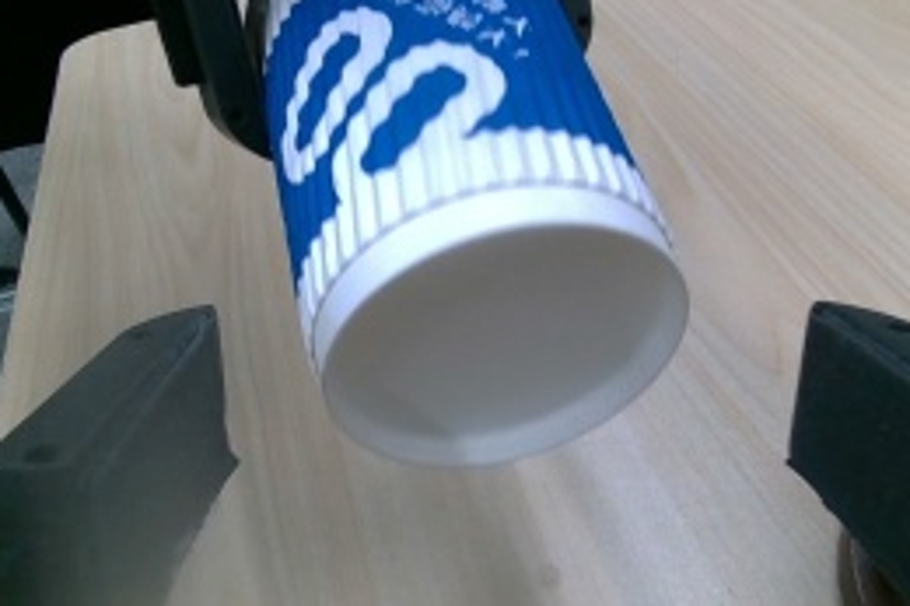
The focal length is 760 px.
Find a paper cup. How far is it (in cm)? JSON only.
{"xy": [491, 292], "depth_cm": 10.1}
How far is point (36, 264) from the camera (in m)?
0.303
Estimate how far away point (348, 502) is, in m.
0.209
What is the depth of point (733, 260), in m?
0.260
